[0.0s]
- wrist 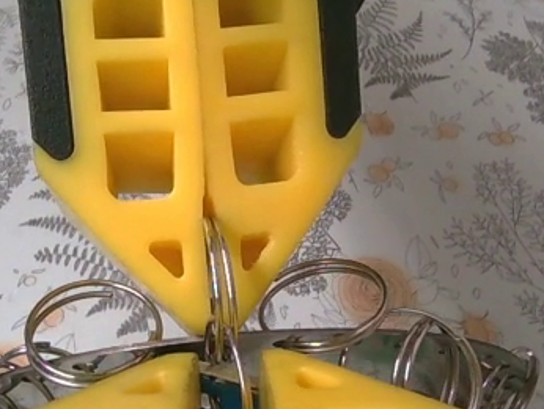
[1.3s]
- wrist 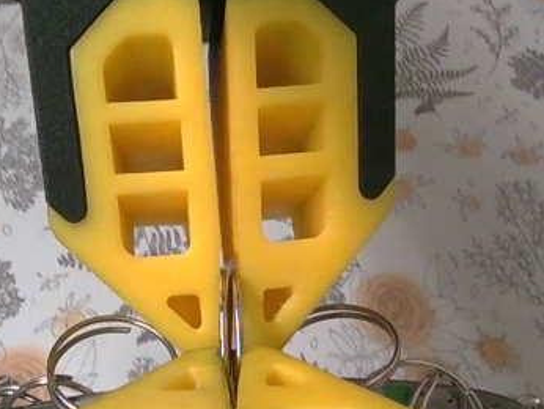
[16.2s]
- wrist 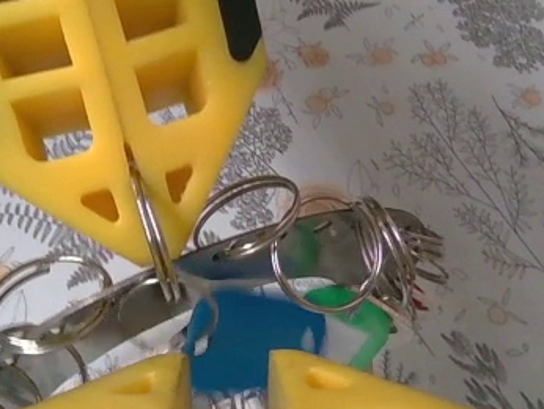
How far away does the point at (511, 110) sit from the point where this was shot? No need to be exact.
About 38 cm
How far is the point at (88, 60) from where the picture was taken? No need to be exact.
About 9 cm
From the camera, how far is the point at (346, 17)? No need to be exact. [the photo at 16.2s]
About 41 cm
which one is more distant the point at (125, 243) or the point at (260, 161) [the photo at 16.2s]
The point at (260, 161)
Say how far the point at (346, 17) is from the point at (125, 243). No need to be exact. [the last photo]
About 35 cm
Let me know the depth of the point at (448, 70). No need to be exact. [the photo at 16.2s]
About 40 cm
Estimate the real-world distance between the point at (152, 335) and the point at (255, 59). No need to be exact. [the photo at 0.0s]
About 24 cm
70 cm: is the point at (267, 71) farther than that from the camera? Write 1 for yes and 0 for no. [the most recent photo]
0
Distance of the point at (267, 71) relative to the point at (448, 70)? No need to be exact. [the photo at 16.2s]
About 12 cm
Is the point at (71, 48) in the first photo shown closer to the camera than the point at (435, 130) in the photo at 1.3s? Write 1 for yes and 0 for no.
1
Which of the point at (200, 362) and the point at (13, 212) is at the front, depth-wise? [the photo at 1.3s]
The point at (200, 362)
